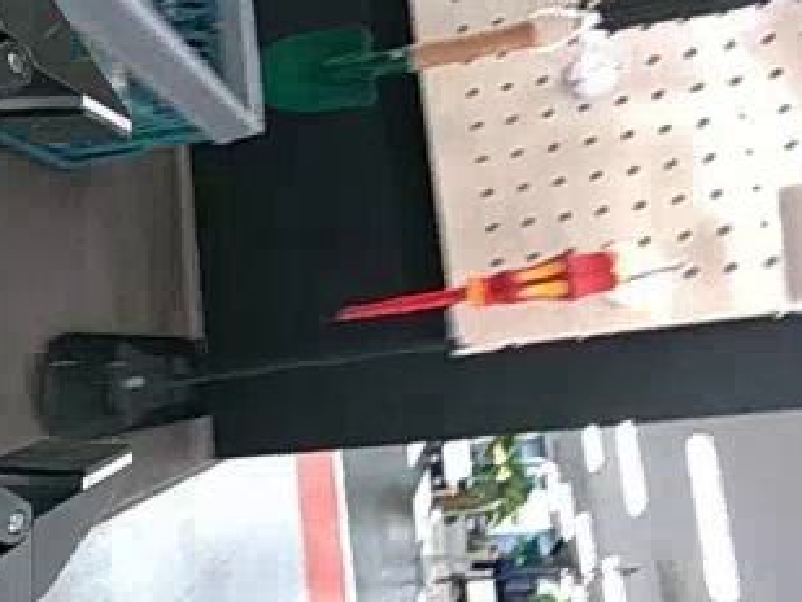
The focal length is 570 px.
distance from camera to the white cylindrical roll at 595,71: 45.4 centimeters
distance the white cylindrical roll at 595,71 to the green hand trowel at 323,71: 22.1 centimeters
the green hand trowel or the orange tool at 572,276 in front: the orange tool
